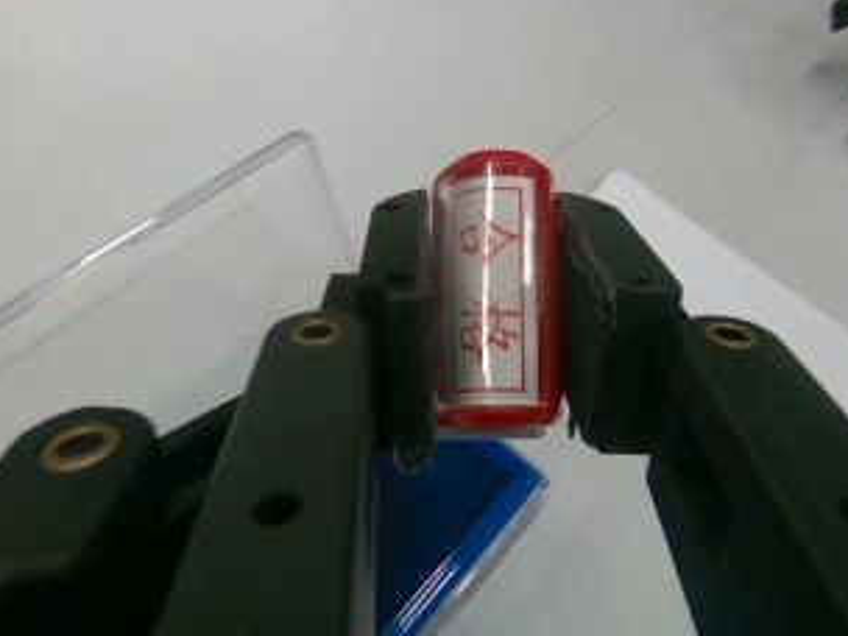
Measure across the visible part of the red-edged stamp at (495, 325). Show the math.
Actual span ≈ 4.9 cm
Edges: (495, 152), (495, 433)
Span in the image = 433 - 152 = 281 px
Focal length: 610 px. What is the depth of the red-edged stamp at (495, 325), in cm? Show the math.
Depth = focal length · actual span / span in the image = 610 · 4.9 / 281 = 10.6 cm
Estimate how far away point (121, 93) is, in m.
0.307
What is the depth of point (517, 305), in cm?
10.3
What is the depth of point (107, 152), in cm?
28.6
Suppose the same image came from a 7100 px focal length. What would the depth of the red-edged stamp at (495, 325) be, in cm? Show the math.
Depth = focal length · actual span / span in the image = 7100 · 4.9 / 281 = 123.8 cm
